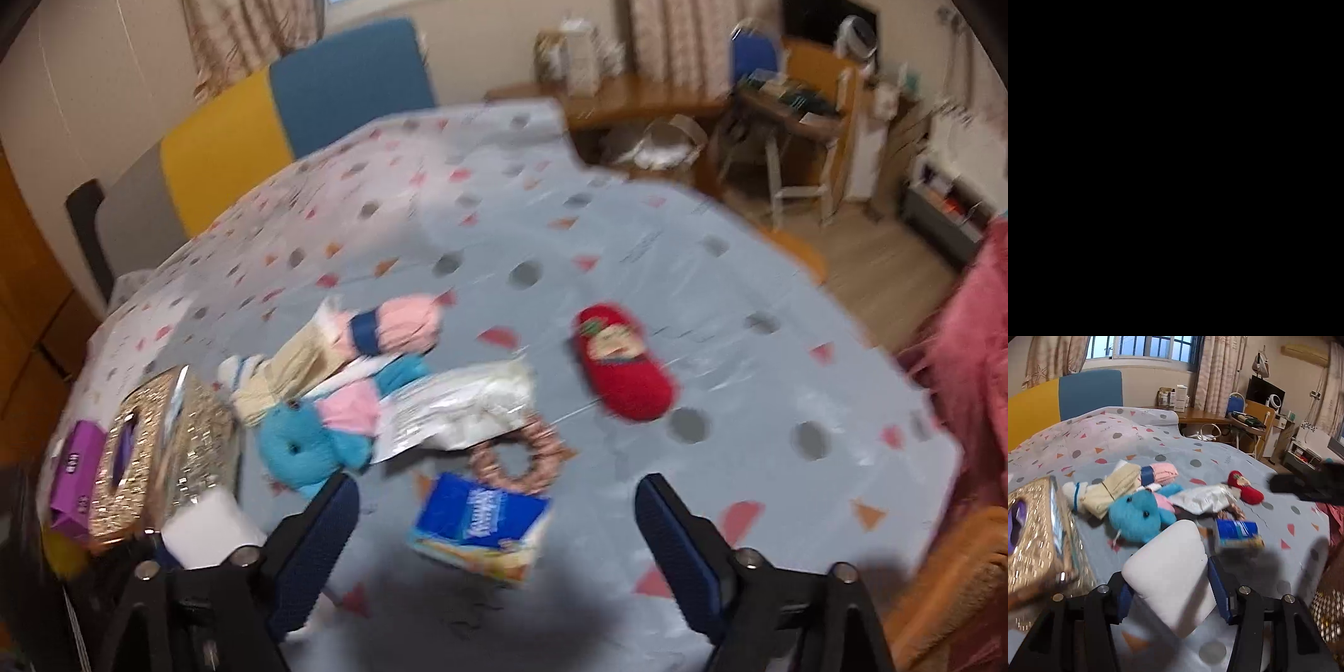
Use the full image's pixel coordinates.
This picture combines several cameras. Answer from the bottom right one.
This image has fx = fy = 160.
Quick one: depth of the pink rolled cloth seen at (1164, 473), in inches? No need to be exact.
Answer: The pink rolled cloth seen at (1164, 473) has a depth from the camera of 12in.
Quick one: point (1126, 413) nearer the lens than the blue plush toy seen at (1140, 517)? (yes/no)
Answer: no
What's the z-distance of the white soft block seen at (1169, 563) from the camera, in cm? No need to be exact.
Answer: The white soft block seen at (1169, 563) is at a depth of 9cm.
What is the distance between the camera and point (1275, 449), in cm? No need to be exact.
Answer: Along the camera's viewing axis, point (1275, 449) is 196cm out.
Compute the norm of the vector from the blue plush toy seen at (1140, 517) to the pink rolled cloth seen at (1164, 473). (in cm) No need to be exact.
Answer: The 3D distance between the blue plush toy seen at (1140, 517) and the pink rolled cloth seen at (1164, 473) comes to 14cm.
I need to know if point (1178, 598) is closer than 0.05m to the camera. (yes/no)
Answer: no
